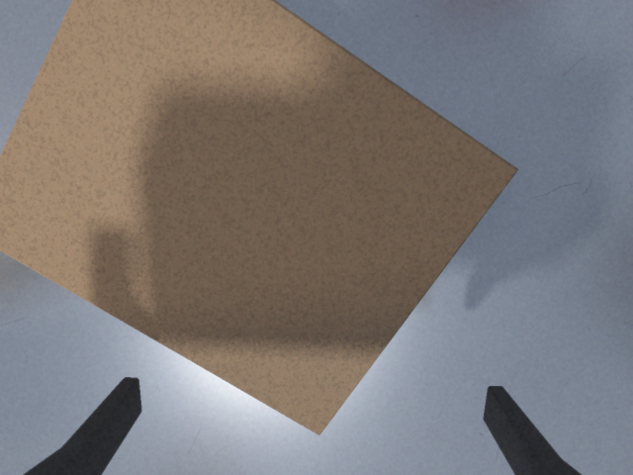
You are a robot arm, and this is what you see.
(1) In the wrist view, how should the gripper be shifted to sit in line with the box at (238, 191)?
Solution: 2.1 cm to the left and 6.4 cm up.
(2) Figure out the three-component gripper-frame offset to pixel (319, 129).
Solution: 0.2 cm to the right, 8.1 cm up and 0.8 cm forward.
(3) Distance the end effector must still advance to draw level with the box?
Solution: 0.8 cm.
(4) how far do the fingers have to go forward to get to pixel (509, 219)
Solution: 4.9 cm.
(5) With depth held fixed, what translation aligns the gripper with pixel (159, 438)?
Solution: 7.1 cm to the left and 5.5 cm down.
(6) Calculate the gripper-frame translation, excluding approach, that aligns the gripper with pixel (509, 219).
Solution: 7.7 cm to the right and 4.7 cm up.
